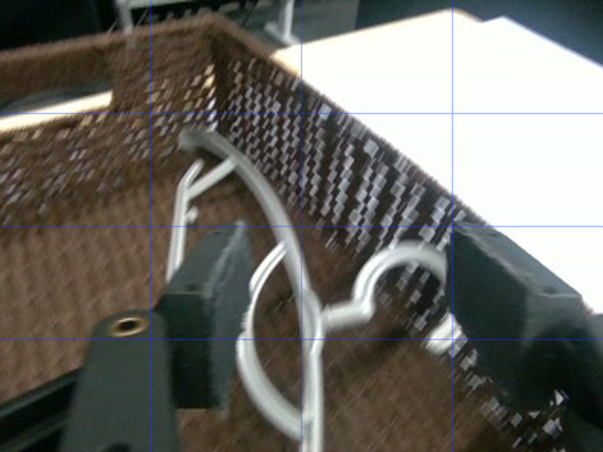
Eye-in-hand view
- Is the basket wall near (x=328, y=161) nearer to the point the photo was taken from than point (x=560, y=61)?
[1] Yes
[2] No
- 1
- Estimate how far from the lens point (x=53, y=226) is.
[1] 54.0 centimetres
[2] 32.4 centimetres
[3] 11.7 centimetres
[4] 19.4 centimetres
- 2
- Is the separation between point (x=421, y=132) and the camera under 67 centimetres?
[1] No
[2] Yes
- 2
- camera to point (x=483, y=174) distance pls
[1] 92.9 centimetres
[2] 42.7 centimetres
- 2
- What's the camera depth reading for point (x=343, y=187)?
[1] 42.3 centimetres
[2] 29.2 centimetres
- 2
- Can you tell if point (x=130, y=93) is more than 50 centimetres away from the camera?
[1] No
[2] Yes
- 1
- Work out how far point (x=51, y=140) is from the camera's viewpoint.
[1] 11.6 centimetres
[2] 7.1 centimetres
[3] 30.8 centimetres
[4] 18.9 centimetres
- 3
